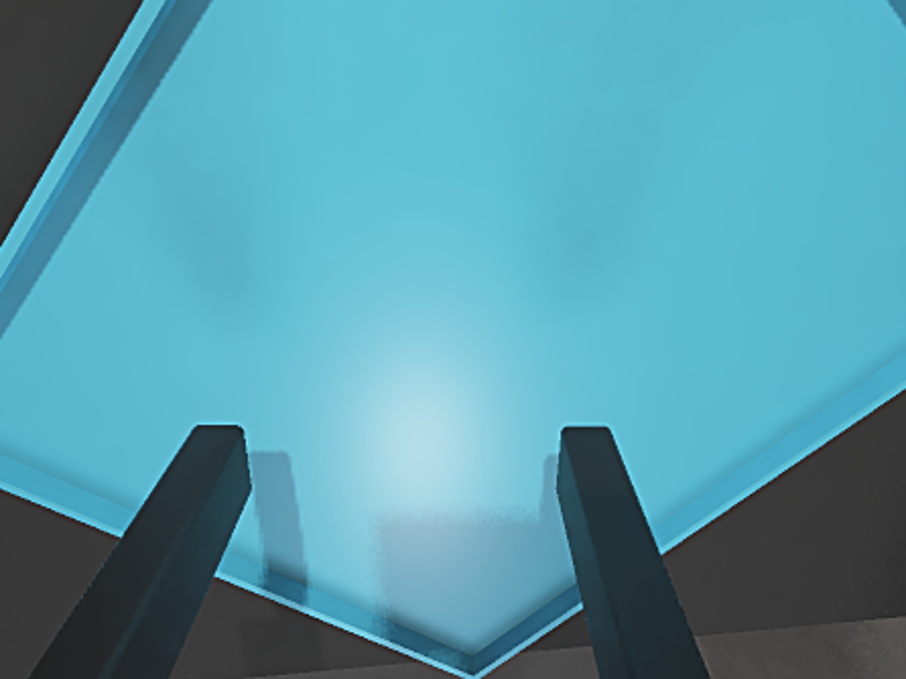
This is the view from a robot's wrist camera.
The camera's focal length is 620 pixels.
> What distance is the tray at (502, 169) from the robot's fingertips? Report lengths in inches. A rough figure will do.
3 in
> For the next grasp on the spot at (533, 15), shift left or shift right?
Right
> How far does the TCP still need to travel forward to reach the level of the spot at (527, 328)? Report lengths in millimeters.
29 mm
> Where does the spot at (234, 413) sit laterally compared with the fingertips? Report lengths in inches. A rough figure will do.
Left by 2 in
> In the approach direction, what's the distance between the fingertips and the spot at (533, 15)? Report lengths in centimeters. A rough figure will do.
2 cm
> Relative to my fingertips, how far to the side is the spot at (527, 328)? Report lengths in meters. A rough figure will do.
Right by 0.03 m
